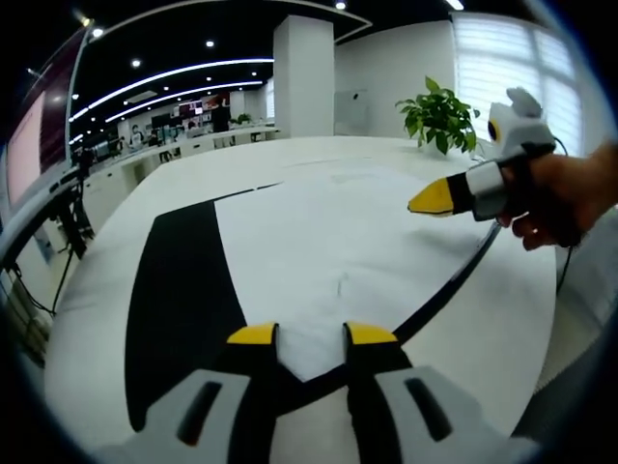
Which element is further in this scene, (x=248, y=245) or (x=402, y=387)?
(x=248, y=245)

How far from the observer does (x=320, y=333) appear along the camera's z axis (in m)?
0.116

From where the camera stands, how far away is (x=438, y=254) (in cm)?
16.7

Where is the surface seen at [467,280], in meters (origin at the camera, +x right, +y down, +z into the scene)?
(0.149, 0.047, 0.147)

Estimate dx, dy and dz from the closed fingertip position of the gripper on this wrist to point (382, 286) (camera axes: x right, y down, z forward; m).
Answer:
(0.051, -0.016, 0.029)

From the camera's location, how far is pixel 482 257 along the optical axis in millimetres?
172

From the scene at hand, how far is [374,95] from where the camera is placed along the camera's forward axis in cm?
264.1

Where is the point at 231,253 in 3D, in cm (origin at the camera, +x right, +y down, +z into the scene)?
(-7.8, 2.2, 18.8)

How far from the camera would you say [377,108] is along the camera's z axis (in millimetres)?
2695

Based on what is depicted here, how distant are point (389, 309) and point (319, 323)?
1.95 inches

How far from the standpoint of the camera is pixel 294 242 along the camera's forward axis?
7.84 inches

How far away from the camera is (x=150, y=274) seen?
6.22 inches

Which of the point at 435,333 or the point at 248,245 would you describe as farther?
the point at 248,245

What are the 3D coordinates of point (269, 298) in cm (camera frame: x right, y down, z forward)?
(-3.0, 4.9, 14.2)

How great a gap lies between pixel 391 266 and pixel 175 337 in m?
0.180

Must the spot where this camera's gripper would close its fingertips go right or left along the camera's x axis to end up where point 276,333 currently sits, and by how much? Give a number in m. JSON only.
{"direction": "left", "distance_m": 0.023}

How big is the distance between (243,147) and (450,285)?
0.912 m

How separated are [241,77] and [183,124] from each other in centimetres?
286.0

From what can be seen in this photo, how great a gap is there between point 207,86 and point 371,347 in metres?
7.190

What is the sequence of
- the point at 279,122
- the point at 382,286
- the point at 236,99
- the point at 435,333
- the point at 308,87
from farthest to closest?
the point at 236,99 > the point at 279,122 > the point at 308,87 > the point at 382,286 > the point at 435,333

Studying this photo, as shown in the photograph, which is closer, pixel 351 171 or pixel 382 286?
pixel 382 286

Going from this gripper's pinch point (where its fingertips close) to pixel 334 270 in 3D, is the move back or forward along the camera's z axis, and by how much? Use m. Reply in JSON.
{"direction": "forward", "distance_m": 0.048}

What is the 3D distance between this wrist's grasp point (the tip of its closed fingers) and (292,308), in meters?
0.025

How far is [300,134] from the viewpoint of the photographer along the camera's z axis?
2.645 meters

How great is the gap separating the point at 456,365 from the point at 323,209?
0.220m

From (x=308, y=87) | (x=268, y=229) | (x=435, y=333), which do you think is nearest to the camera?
(x=435, y=333)

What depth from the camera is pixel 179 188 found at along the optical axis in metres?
0.380
